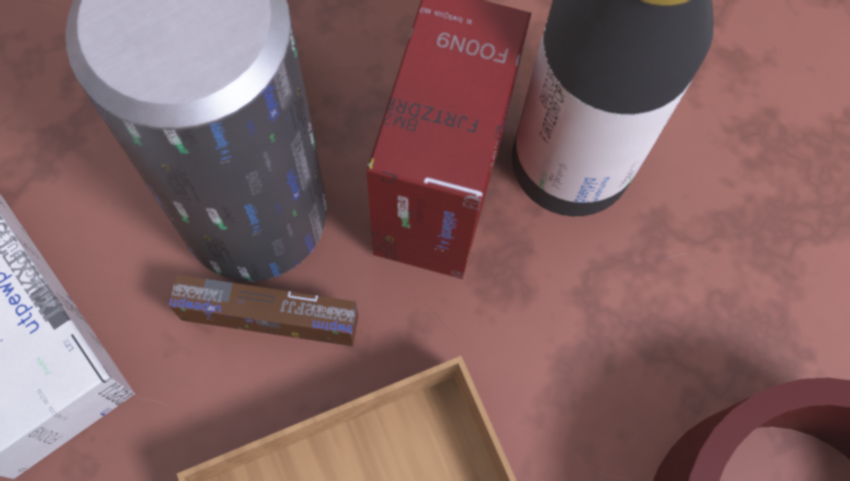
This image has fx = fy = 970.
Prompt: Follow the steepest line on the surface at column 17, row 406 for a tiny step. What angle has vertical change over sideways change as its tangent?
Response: 0 deg

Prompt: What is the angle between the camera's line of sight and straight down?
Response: 19 deg

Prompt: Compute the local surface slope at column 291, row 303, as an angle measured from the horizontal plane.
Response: 0 deg

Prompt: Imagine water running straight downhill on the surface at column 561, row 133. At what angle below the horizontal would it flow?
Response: 90 deg

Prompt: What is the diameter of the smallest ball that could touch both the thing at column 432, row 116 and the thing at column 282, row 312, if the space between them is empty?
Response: 1 inch

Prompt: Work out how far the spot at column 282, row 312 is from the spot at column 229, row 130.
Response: 4 inches

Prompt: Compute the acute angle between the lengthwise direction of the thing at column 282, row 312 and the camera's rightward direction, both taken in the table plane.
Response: 8 deg

